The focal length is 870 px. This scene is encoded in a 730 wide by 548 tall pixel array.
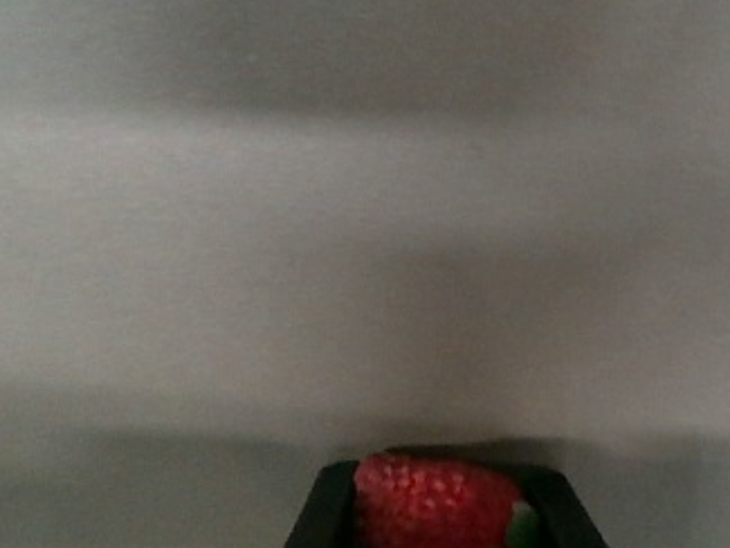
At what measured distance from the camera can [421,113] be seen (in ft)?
0.422

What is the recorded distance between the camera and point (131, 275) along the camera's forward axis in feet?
0.496

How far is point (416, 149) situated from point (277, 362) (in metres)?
0.045

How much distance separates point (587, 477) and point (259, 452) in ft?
0.189

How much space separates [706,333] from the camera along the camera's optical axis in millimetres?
133

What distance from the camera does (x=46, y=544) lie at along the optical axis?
18.0cm

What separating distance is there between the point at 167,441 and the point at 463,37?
0.294 ft

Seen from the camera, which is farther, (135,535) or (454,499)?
(135,535)

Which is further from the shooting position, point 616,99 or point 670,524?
point 670,524

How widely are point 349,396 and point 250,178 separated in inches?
1.61

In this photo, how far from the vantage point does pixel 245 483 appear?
165 millimetres

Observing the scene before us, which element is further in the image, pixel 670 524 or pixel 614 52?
pixel 670 524

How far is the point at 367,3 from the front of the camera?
0.124 meters

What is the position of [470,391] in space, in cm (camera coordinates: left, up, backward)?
(-1.8, -2.0, -14.7)

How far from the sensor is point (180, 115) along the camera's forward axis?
0.450 ft

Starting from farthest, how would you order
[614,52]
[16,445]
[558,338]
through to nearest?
[16,445], [558,338], [614,52]

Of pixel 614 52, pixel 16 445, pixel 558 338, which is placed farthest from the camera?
pixel 16 445

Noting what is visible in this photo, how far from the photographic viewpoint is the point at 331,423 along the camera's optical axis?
6.12 inches

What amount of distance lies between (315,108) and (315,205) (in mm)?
15

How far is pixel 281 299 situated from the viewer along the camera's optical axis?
0.147 metres

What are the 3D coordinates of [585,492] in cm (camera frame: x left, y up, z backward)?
(-3.9, -3.8, -15.2)

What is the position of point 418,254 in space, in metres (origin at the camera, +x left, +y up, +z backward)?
(-0.009, 0.003, -0.138)
